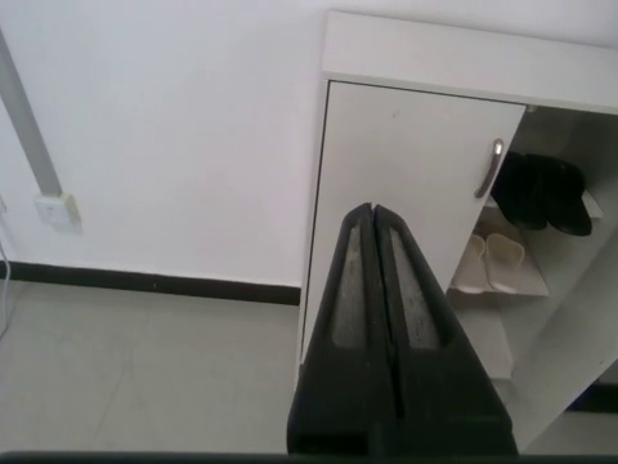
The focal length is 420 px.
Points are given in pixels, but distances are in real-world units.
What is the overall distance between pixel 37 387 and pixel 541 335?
123.7 centimetres

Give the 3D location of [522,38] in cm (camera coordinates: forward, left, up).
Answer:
(76.3, -39.8, 36.3)

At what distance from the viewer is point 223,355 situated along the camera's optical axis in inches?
46.76

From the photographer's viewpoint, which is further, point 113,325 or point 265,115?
point 113,325

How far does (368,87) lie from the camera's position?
541 mm

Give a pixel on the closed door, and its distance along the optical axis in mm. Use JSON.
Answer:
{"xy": [404, 193], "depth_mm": 651}

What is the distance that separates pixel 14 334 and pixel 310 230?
39.59 inches

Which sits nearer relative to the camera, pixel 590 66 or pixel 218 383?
pixel 590 66

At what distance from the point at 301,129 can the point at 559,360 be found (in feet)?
2.527

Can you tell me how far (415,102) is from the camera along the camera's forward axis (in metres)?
0.555

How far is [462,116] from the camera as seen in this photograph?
1.858ft

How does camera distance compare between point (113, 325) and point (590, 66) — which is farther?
point (113, 325)

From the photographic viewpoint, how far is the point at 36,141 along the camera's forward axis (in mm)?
997

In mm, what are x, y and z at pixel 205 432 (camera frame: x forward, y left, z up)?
(1038, 252, -488)

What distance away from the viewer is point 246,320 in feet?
4.163

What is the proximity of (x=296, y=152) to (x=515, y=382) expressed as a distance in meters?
0.779

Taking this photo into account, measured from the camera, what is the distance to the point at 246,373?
3.788 ft

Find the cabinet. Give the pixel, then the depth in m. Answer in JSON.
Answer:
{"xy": [493, 77], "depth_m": 0.583}

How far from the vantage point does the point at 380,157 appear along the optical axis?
61.0cm
